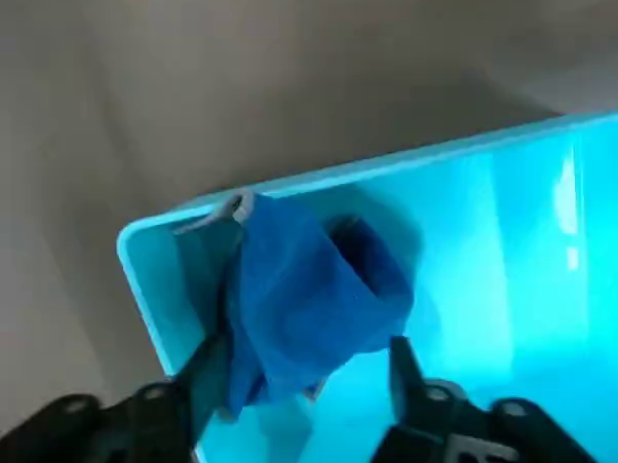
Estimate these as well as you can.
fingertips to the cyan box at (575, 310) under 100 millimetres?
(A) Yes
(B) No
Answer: B
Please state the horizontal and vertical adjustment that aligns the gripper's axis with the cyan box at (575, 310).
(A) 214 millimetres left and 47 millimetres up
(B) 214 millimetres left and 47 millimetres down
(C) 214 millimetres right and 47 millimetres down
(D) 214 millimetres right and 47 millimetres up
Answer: C
